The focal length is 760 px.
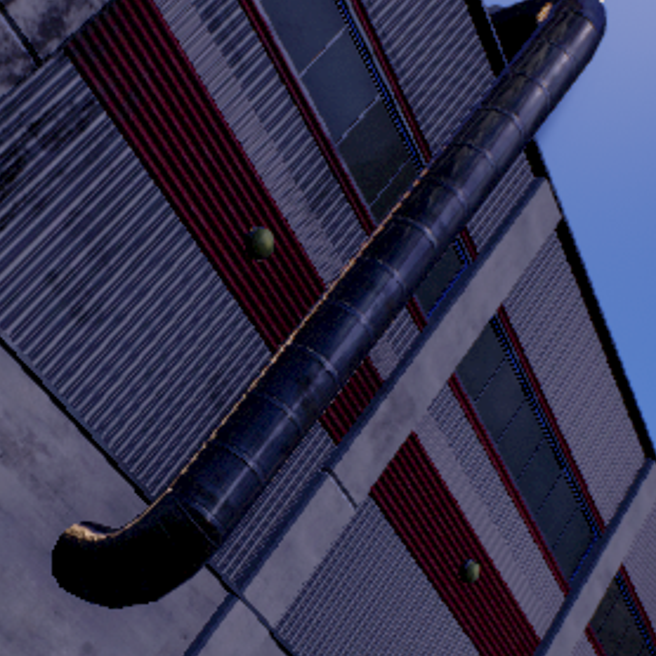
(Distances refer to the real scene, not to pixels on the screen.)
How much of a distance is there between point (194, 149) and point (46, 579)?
19.8 feet

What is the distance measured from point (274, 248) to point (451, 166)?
2.64m

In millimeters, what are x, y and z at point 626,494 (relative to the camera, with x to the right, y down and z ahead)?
(6916, 4138, 19378)

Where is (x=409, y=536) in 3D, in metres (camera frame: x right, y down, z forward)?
(1.44, 3.84, 13.85)

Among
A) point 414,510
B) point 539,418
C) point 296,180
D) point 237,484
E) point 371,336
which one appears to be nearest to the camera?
point 237,484

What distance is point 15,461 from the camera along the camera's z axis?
856 cm

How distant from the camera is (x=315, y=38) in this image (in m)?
12.4

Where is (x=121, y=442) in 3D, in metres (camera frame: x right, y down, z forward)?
(-2.73, 1.51, 9.64)

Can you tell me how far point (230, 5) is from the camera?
36.4 ft

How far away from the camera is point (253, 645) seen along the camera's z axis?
1094 cm

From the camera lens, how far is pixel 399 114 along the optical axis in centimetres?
1353

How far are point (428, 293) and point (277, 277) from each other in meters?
3.65

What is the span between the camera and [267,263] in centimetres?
1152

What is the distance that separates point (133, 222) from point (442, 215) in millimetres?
4215

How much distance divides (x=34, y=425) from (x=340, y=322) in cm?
409

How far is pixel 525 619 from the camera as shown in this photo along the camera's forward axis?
16595 mm

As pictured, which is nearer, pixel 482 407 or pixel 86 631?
pixel 86 631

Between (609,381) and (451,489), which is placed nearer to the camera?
(451,489)

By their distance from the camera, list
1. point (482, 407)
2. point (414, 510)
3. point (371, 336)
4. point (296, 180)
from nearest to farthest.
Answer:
point (371, 336)
point (296, 180)
point (414, 510)
point (482, 407)

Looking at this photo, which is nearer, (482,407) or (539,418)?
(482,407)

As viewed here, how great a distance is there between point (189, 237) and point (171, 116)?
1.53 m

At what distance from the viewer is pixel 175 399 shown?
1029 cm

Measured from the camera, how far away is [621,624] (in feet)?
65.3
